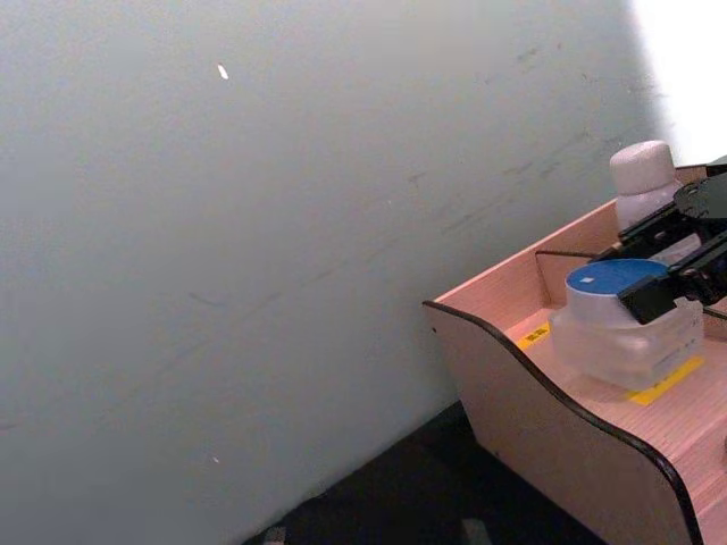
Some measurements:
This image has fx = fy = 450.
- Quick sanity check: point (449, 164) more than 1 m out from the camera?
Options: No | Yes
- No
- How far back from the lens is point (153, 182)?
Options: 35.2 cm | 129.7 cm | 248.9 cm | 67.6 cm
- 35.2 cm
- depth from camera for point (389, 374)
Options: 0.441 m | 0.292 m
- 0.441 m
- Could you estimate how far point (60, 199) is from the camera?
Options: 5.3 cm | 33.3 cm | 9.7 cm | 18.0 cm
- 33.3 cm
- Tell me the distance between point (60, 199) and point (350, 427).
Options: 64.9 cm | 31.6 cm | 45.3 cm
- 31.6 cm
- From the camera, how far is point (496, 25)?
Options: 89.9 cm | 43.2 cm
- 43.2 cm
